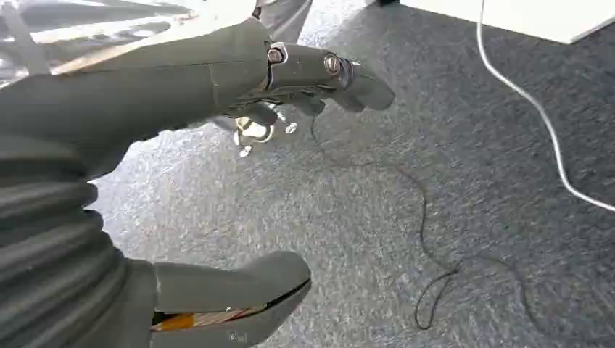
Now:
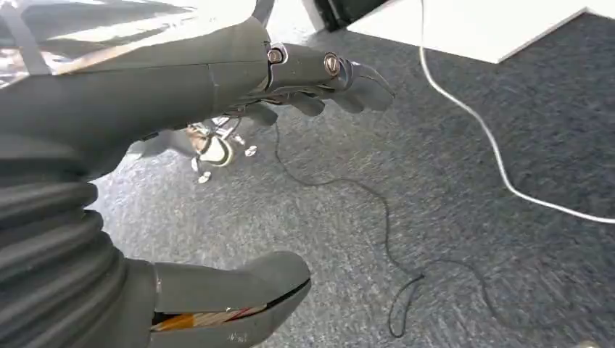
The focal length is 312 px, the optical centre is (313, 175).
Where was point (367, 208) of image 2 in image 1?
[404, 195]
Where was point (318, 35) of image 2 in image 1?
[368, 10]
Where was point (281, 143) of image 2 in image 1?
[322, 121]
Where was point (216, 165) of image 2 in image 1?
[257, 141]
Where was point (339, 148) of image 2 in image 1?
[381, 131]
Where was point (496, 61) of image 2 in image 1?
[568, 42]
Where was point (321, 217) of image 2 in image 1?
[356, 199]
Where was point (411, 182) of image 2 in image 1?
[454, 171]
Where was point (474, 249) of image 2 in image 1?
[517, 248]
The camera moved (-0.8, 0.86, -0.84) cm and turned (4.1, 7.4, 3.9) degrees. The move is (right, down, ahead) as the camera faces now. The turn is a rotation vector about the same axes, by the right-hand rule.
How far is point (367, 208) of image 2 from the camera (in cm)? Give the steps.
Same point in image 1: (404, 195)
Lens distortion: small
With the camera's turn undone = (404, 195) rotated by (-4.1, -7.4, -3.9) degrees = (364, 212)
Parallax in y = 212 - 208 = 4 px, too small to triangulate
Depth ≈ 81.9 cm
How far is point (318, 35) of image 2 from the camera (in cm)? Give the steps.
Same point in image 1: (368, 10)
Lens distortion: small
With the camera's turn undone = (368, 10) rotated by (-4.1, -7.4, -3.9) degrees = (316, 37)
Parallax in x = 316 - 318 = -2 px, too small to triangulate
Depth ≈ 166.0 cm
